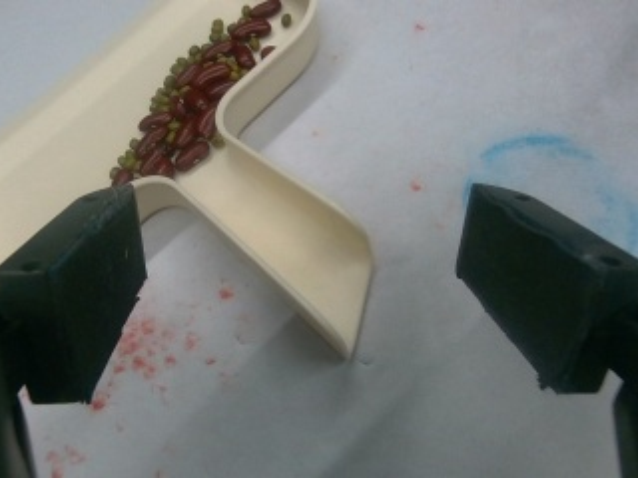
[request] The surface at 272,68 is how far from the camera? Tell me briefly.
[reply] 15.5 centimetres.
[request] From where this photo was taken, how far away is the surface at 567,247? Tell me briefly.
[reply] It's about 7.5 centimetres away.
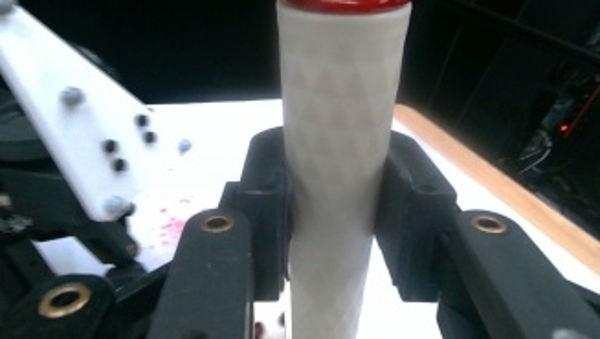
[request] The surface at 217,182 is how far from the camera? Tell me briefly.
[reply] 34.9 centimetres.
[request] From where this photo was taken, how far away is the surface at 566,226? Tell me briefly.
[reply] It's about 44.9 centimetres away.
